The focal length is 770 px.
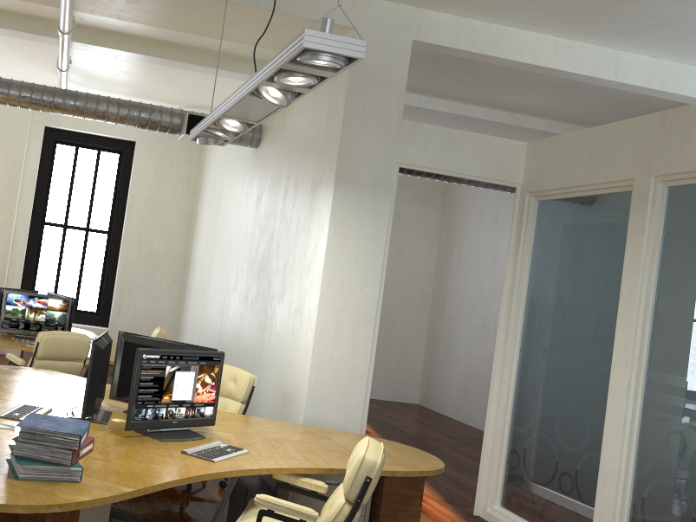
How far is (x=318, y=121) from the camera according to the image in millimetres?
7465

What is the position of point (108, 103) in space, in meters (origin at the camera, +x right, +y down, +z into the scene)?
(-2.80, -1.88, 8.74)

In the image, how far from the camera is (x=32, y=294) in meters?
8.58

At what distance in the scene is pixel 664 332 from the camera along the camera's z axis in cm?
586

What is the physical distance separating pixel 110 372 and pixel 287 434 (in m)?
3.43

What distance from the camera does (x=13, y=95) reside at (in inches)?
328

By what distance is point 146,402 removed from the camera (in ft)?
15.2

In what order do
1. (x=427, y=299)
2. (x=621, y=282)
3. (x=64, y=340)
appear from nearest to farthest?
(x=621, y=282) → (x=64, y=340) → (x=427, y=299)

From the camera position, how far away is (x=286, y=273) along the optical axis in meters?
7.72

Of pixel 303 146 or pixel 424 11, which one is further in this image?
pixel 303 146

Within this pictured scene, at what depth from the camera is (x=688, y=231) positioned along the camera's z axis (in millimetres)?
5789

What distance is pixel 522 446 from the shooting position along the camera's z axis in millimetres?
7090

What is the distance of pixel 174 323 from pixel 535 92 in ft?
22.8

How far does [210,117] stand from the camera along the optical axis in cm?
546

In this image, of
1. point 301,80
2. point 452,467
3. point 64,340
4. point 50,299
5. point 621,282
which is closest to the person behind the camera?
point 301,80

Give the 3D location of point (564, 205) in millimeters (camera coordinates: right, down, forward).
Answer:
(1782, -475, 7028)

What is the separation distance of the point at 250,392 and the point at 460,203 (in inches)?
336

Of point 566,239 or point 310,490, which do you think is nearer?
point 310,490

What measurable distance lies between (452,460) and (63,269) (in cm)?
1333

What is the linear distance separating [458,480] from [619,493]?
9.73 ft

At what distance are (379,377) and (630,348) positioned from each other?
8.81 metres

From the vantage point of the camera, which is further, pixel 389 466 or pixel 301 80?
pixel 389 466

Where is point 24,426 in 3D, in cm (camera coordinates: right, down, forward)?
(-150, 78, 340)
